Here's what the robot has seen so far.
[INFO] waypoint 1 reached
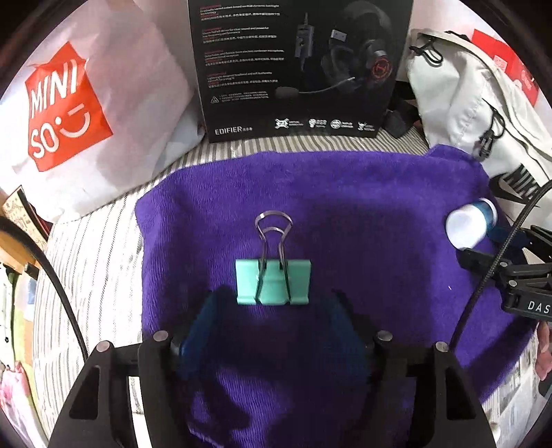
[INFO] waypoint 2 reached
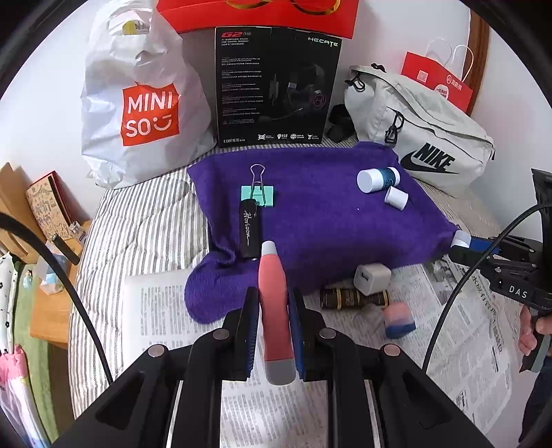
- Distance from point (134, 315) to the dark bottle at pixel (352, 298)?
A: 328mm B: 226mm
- B: 226mm
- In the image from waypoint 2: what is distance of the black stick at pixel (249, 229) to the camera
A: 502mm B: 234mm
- B: 234mm
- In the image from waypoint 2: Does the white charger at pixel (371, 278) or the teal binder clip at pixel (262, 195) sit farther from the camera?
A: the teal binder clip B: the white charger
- A: the teal binder clip
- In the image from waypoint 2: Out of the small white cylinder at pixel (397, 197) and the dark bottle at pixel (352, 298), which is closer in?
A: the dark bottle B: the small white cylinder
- A: the dark bottle
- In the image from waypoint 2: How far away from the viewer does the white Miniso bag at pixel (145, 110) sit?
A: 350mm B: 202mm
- B: 202mm
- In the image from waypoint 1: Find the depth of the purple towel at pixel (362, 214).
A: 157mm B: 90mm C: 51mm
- A: 157mm
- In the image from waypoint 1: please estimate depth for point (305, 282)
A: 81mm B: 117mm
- B: 117mm
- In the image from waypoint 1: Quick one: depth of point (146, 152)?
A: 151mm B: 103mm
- A: 151mm
